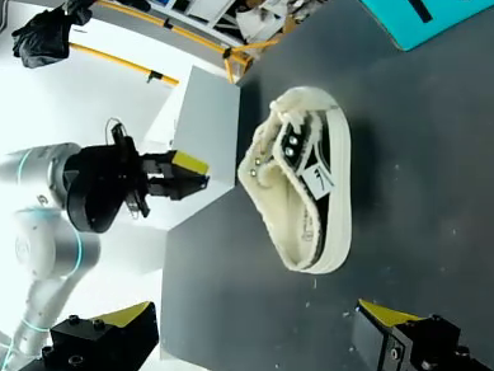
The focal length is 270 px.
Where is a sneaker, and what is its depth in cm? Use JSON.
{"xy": [296, 165], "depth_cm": 27.4}
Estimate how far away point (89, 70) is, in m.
1.466
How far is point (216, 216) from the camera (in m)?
0.561
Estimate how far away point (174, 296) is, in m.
0.661
